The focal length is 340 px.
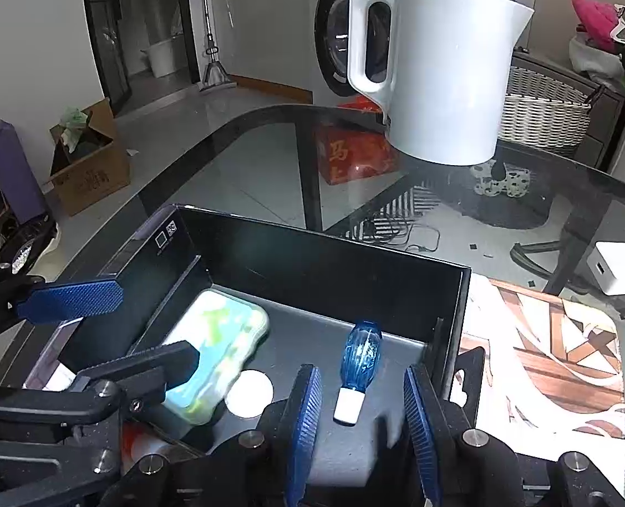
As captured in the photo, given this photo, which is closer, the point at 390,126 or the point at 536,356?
the point at 536,356

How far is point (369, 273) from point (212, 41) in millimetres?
2489

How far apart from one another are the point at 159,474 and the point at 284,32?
6.423 ft

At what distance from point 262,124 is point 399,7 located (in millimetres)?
277

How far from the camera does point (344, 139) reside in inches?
16.71

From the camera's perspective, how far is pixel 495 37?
25.8cm

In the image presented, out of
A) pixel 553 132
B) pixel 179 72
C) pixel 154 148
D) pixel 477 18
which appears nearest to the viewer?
pixel 477 18

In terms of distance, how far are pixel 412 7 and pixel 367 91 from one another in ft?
0.448

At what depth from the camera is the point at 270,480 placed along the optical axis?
6.6 centimetres

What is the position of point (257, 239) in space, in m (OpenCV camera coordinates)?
(-0.032, -0.008, 0.194)

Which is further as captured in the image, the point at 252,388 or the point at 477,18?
the point at 477,18

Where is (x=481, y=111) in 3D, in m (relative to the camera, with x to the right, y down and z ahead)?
(0.179, -0.163, 0.319)

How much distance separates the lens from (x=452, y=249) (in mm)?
263

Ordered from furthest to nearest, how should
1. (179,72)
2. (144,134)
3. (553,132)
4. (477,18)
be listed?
(179,72) → (144,134) → (553,132) → (477,18)

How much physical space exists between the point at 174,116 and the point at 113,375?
7.075 ft

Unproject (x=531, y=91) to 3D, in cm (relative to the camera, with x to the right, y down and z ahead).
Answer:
(66.3, -54.8, 83.2)

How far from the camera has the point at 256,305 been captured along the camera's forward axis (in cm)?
20.9

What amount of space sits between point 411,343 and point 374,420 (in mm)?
55

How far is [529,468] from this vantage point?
5.5 cm

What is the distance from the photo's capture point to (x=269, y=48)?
172.5cm

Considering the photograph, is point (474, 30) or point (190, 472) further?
point (474, 30)

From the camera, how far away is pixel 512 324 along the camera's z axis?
200mm

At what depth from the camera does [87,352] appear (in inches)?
5.85
